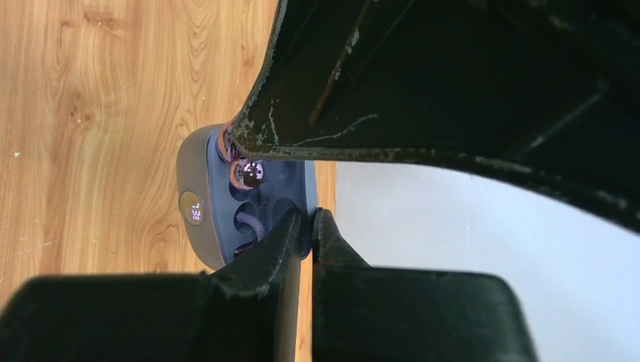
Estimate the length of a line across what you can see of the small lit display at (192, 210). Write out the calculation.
Actual size: about 1.5 cm
Endpoints: (186, 191), (197, 225)
Size in pixels = sqrt((197 - 186)^2 + (225 - 191)^2) = 36 px
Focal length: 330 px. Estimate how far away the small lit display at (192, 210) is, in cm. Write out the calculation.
Distance from the camera = focal length * actual size / size in pixels = 330 * 1.5 / 36 = 13.8 cm
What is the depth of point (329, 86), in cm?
8.0
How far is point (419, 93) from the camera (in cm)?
6.6
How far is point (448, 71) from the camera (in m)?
0.062
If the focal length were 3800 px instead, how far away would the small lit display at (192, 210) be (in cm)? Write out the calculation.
Distance from the camera = focal length * actual size / size in pixels = 3800 * 1.5 / 36 = 158.3 cm
